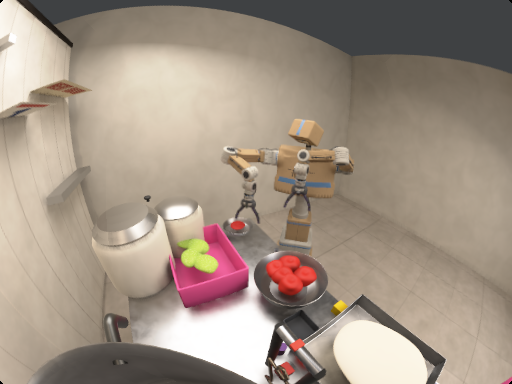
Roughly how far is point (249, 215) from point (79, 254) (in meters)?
2.377

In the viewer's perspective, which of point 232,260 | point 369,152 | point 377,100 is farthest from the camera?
point 369,152

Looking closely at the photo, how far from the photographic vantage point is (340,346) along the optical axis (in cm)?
44.8

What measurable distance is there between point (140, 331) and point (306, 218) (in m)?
1.271

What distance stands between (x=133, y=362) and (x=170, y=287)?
0.600 m

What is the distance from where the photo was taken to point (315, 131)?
1.081 m

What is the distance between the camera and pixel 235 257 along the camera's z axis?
2.929 feet

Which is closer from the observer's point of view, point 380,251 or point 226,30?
point 226,30

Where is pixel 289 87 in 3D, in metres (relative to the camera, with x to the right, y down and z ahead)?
(0.487, -1.518, 2.471)

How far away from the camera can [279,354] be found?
1.684 ft

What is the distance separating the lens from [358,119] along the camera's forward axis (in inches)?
124.57

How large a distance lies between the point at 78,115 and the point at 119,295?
6.426 feet

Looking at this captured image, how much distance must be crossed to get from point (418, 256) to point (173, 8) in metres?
4.565

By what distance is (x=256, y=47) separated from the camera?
78.79 inches

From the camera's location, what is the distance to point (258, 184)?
2.839 m

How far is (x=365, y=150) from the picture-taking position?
3.195 m

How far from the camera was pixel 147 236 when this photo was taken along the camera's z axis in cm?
67.4

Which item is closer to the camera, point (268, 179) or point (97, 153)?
point (97, 153)

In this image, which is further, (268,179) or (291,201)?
(291,201)

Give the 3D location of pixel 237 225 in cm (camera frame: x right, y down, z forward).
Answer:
(-12.1, 21.9, 123.7)

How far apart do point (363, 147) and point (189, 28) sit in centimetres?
344.6

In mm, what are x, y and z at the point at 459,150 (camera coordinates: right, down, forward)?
(2980, -608, 1608)

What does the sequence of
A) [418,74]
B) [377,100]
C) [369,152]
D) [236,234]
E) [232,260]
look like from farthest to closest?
1. [369,152]
2. [377,100]
3. [418,74]
4. [236,234]
5. [232,260]
